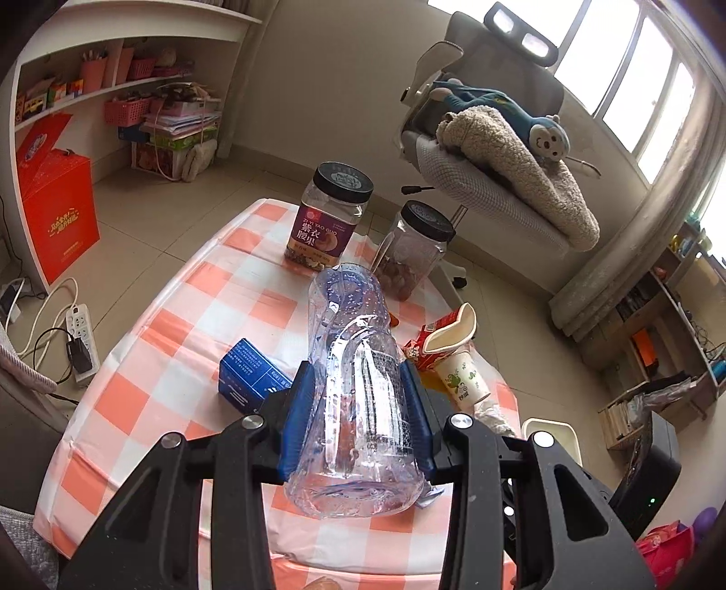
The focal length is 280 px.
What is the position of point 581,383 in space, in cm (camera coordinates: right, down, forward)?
(123.1, 45.4, 111.3)

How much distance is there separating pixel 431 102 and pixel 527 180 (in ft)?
1.235

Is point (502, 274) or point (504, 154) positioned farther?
point (502, 274)

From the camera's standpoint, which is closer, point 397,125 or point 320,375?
point 320,375

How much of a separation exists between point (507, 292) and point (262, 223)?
1.325 metres

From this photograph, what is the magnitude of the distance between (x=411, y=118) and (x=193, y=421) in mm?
900

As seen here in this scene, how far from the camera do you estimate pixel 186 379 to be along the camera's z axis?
0.888ft

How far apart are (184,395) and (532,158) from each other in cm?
72.2

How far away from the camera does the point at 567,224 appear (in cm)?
52.0

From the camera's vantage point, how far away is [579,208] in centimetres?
49.5

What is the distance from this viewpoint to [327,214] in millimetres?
399

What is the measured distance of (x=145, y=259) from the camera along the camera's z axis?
65.0cm

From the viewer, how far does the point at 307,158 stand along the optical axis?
1.186 meters

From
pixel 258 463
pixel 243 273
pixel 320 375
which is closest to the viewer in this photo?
pixel 258 463

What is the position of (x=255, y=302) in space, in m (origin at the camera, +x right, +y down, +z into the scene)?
(-0.148, 0.002, 0.387)

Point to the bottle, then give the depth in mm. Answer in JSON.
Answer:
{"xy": [356, 390], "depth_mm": 101}

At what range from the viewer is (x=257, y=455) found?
0.219ft

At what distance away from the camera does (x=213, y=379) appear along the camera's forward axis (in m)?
0.288
